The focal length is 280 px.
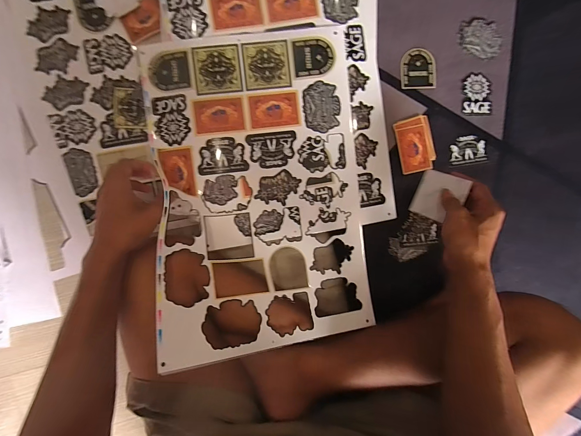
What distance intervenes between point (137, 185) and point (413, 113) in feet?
1.573

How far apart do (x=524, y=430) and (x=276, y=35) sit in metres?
0.592

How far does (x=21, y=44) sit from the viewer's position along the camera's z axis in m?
0.438

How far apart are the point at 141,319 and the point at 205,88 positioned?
1.145ft

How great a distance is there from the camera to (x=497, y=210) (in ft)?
1.166

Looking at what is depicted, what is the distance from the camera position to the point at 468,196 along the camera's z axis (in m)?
0.389

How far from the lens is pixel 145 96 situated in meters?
0.433

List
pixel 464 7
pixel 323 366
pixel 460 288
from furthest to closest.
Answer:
1. pixel 464 7
2. pixel 323 366
3. pixel 460 288

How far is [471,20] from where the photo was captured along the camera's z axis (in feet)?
1.592

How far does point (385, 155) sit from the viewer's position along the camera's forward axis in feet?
1.522

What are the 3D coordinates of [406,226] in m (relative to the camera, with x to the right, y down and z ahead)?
(0.209, 0.017, 0.496)

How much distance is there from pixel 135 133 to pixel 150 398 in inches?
15.81

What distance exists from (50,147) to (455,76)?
0.705 m

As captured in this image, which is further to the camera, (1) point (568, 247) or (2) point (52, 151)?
(1) point (568, 247)

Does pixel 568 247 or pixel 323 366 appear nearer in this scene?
pixel 323 366

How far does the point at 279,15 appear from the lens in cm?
43.3

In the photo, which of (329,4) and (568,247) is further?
(568,247)

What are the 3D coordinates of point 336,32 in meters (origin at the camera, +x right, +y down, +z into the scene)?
(0.072, -0.293, 0.439)

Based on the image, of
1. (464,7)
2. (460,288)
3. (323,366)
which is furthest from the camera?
(464,7)

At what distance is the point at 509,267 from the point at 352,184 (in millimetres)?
363

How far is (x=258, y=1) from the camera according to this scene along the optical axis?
1.410 ft

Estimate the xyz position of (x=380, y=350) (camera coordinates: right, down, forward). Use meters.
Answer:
(0.131, 0.193, 0.400)

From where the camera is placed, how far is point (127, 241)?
0.342m
